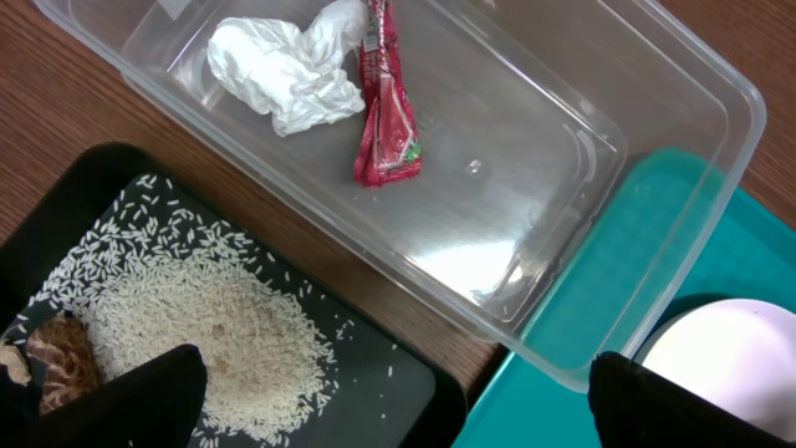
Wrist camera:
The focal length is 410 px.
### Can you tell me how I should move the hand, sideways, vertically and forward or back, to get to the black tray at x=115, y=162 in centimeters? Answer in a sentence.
It's 16.9 cm left, 0.1 cm up and 15.9 cm forward.

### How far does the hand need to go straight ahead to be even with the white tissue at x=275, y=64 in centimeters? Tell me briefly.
16.5 cm along the approach axis.

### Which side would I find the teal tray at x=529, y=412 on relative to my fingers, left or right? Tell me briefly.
Easy: right.

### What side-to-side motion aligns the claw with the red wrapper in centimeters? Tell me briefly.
0.7 cm left to line up with the red wrapper.

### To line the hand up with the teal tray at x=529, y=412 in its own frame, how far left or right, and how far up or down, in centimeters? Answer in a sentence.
The in-plane displacement from the gripper axis to the teal tray at x=529, y=412 amounts to 9.3 cm right and 17.5 cm down.

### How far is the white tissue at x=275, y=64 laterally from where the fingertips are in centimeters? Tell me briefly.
6.8 cm left or so.

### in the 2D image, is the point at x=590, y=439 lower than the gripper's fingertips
Yes.

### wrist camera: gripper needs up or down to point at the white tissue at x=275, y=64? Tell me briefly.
Up, in the image.

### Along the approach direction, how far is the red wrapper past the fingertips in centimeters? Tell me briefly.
Approx. 16.9 cm.

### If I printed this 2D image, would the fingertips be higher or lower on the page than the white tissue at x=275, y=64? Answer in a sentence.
The fingertips are lower in the 2D image.

